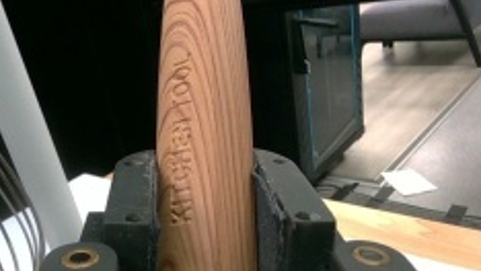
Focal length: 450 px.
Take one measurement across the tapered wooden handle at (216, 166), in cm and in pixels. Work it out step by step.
Actual span: about 2.0 cm
Endpoints: (159, 166), (251, 166)
Apparent span = 251 - 159 = 92 px
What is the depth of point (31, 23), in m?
1.25
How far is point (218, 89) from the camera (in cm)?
10.4
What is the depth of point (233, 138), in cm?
9.9
